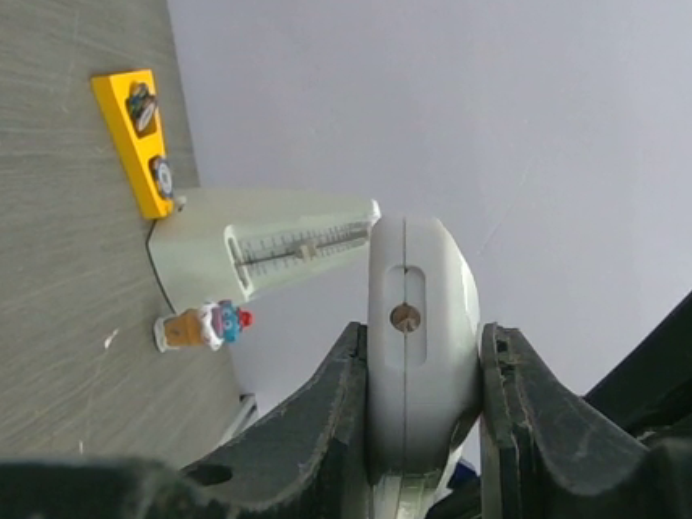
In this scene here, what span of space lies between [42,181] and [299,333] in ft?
1.433

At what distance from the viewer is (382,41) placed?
0.817 metres

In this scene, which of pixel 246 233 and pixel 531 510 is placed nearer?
pixel 531 510

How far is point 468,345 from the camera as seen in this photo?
0.402 feet

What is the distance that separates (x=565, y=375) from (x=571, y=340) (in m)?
0.046

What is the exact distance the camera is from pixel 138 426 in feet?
1.860

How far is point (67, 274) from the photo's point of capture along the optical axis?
0.497 metres

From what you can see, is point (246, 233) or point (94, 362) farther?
point (246, 233)

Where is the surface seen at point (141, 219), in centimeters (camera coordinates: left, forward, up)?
(17.2, 63.1, 3.5)

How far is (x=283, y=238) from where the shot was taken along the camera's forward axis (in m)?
0.657

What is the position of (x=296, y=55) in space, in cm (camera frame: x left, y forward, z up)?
(5.4, 82.7, 23.7)

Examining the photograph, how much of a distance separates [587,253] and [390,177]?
0.259 meters

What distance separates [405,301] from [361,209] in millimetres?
533

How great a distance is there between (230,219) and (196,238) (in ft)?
0.115

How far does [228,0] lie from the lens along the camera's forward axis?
82.5cm

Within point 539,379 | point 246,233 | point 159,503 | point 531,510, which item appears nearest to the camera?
point 159,503

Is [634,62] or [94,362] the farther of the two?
[634,62]

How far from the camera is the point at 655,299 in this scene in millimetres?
825

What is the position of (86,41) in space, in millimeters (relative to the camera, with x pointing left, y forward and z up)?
(200, 577, 171)

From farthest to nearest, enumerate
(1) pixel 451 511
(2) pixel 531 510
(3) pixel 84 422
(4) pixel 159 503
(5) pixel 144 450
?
1. (5) pixel 144 450
2. (3) pixel 84 422
3. (1) pixel 451 511
4. (2) pixel 531 510
5. (4) pixel 159 503

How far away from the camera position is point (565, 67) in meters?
0.801

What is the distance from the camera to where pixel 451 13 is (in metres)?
0.805

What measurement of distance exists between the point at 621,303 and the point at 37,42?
2.197 feet
